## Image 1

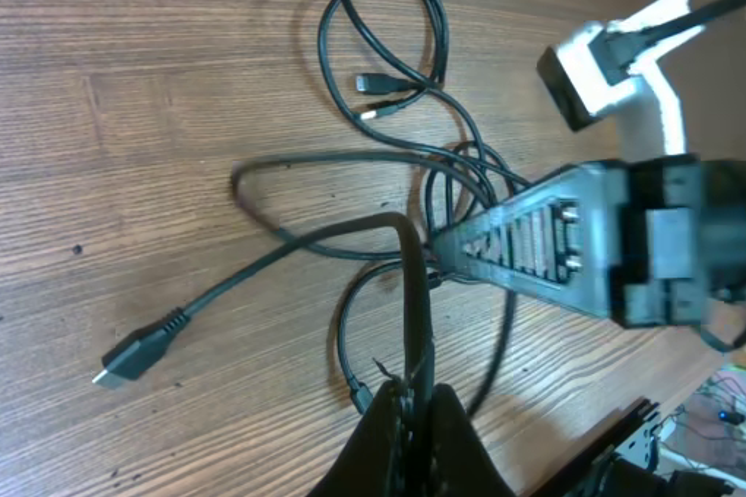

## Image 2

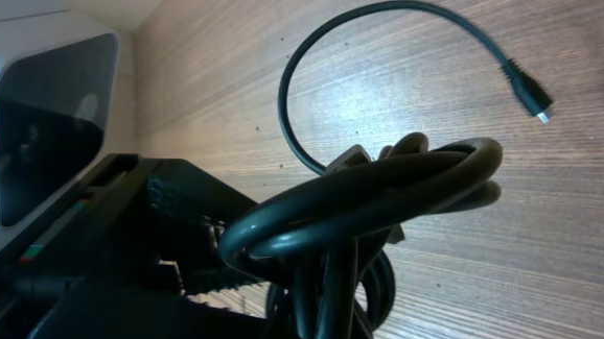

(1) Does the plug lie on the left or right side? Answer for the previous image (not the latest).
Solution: left
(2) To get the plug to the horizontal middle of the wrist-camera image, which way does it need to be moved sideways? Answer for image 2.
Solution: left
